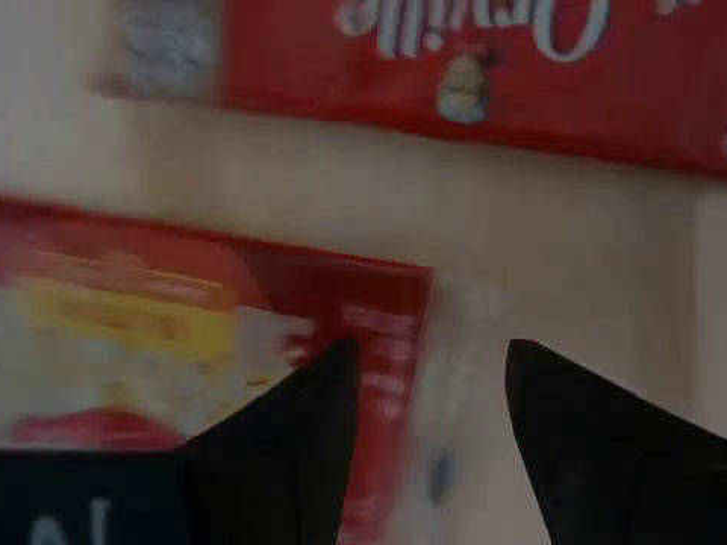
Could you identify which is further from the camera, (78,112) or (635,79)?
(78,112)

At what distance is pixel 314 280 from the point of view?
12.1cm

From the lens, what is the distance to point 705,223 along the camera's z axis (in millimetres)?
107

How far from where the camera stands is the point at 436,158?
116 millimetres

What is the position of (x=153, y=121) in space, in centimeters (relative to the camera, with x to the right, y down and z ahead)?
(-5.3, -3.8, 12.8)

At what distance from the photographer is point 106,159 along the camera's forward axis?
0.13 m

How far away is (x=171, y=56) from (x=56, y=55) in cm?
3.3

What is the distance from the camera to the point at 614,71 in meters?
0.10

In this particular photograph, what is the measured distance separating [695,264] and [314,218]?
0.09 m

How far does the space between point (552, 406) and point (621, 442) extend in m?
0.02

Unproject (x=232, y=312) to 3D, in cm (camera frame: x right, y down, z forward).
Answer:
(-3.3, 1.0, 12.7)

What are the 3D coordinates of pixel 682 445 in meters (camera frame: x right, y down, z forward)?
(0.040, 0.022, 0.058)

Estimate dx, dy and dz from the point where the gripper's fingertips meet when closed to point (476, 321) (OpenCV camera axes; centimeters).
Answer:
(1.1, -0.8, 1.3)

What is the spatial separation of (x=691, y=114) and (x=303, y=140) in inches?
3.44

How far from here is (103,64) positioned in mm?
128

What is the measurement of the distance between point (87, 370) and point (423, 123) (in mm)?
112

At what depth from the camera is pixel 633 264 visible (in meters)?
0.11

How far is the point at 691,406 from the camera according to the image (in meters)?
0.12

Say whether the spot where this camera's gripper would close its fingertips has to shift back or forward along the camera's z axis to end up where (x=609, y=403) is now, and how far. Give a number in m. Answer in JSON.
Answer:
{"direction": "back", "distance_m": 0.038}

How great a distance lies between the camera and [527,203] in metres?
0.11

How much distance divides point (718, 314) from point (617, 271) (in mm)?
26

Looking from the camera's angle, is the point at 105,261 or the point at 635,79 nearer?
the point at 635,79

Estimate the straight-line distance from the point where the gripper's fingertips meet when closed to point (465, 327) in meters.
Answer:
0.02

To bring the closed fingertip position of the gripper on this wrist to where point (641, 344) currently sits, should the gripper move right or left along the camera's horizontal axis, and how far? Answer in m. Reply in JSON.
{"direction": "right", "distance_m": 0.050}

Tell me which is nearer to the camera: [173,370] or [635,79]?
[635,79]
